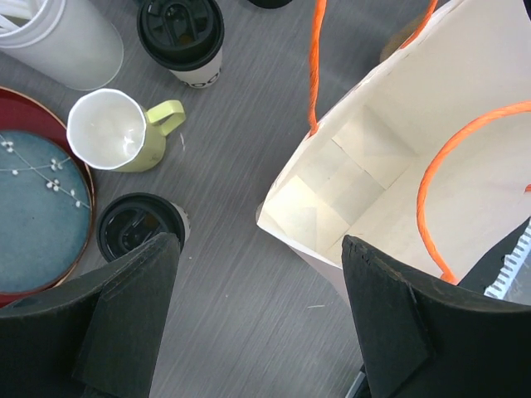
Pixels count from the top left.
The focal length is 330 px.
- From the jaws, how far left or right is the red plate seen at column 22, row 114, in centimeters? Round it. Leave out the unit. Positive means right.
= -32
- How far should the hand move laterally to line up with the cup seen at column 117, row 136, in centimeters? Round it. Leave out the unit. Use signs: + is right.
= -17
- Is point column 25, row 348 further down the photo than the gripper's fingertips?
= yes
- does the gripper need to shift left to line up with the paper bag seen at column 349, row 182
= no
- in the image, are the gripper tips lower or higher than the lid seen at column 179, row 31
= lower
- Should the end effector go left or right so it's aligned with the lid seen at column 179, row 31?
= left
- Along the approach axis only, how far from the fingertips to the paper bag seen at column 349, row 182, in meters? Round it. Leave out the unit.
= 0.23
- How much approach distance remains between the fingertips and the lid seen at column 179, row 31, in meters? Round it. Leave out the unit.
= 0.26
